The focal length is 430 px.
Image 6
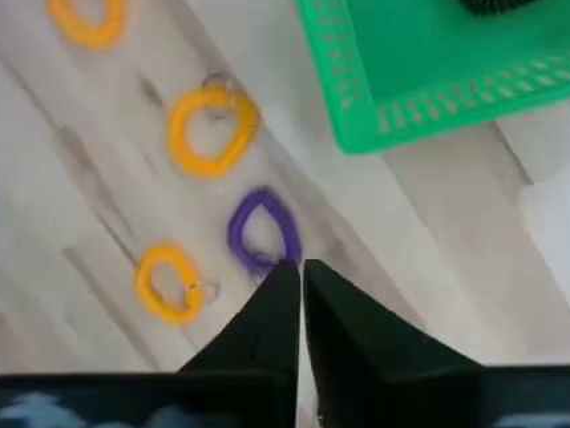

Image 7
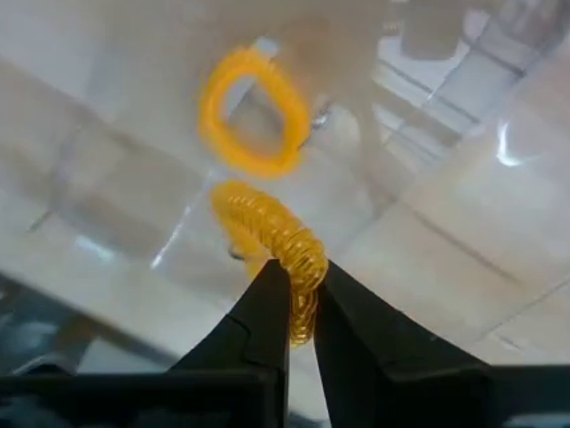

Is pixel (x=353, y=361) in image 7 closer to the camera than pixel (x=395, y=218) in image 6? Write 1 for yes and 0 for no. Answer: 1
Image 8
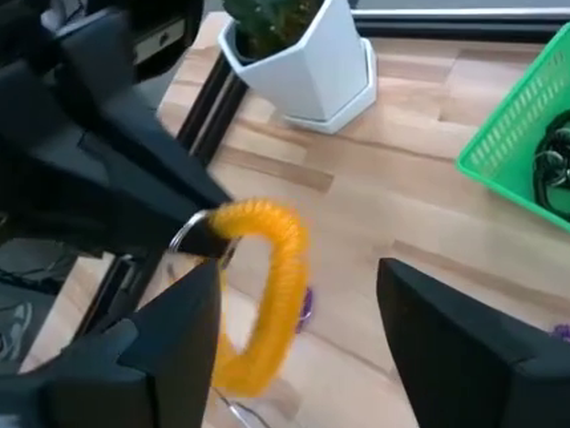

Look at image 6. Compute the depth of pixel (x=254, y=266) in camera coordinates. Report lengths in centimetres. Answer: 26.7 centimeters
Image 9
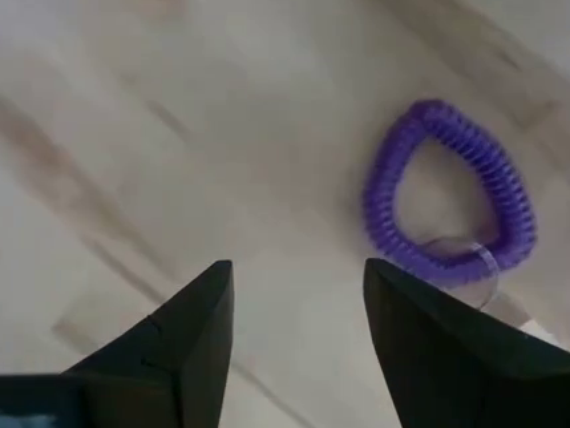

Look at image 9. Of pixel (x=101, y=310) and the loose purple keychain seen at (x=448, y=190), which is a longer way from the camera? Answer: pixel (x=101, y=310)
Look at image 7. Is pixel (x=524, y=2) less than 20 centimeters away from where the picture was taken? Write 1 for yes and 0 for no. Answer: 1
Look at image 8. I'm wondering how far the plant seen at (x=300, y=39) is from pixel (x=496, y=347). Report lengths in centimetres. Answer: 38.0 centimeters
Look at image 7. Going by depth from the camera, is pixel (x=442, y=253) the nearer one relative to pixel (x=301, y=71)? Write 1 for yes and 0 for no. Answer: 0
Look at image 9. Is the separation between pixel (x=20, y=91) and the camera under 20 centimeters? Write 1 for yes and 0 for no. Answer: 1
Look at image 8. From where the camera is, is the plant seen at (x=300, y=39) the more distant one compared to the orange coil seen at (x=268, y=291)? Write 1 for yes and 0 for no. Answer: 1
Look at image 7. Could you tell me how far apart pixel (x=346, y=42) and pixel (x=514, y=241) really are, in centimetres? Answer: 13.1 centimeters
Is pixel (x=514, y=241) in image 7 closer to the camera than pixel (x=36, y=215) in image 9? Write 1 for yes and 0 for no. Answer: 0
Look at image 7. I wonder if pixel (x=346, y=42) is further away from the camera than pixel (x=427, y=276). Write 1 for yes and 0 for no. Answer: 0
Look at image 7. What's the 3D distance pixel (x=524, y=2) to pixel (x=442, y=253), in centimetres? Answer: 12.0 centimeters
